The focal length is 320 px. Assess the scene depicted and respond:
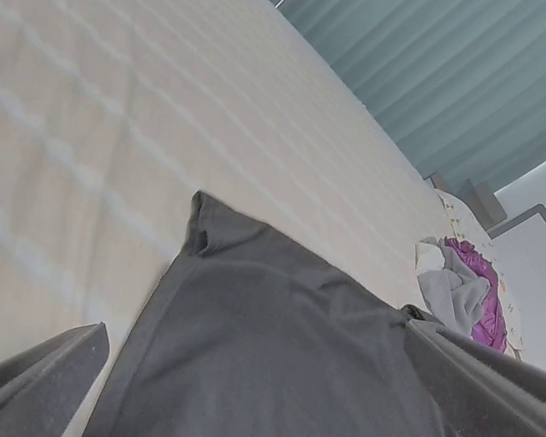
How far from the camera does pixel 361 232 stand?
1.867 ft

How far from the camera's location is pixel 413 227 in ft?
2.837

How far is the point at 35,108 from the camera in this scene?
20.5 centimetres

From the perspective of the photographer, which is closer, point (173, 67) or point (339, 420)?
point (339, 420)

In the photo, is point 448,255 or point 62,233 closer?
point 62,233

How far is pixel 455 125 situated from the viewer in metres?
1.624

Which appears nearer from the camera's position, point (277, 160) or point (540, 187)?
point (277, 160)

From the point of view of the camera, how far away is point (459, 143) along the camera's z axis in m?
1.695

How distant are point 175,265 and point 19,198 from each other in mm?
117

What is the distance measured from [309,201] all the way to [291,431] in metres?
0.306

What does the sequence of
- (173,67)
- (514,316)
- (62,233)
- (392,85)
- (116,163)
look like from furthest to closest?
1. (392,85)
2. (514,316)
3. (173,67)
4. (116,163)
5. (62,233)

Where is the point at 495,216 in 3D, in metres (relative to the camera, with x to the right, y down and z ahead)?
(1.325, 0.020, 1.730)

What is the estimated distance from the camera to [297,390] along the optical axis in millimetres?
276

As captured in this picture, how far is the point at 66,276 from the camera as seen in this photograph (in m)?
0.181

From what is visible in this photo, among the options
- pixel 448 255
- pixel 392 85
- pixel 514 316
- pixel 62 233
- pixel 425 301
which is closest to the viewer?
pixel 62 233

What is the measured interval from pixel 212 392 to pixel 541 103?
2.107 m

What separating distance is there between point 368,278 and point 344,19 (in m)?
1.377

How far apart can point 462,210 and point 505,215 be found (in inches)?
20.20

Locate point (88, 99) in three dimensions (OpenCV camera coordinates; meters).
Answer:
(-0.166, -0.103, 0.251)

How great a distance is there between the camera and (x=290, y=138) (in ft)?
1.770

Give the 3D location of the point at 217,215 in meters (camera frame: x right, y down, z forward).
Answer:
(-0.053, -0.003, 0.306)

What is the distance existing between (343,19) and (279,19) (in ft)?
1.623

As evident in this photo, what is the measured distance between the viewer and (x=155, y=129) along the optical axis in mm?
303
